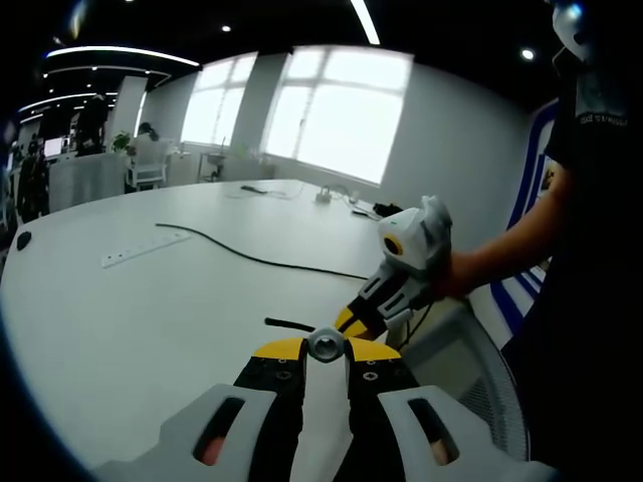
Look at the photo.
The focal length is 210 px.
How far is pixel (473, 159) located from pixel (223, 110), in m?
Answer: Best guess: 3.884 m.
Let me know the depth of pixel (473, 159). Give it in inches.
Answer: It's about 70.7 in away.
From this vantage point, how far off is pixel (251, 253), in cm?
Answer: Around 55.3 cm.
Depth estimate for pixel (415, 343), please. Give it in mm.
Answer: Close to 300 mm.
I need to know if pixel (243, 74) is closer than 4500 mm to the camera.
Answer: Yes
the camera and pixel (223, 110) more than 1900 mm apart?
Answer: Yes
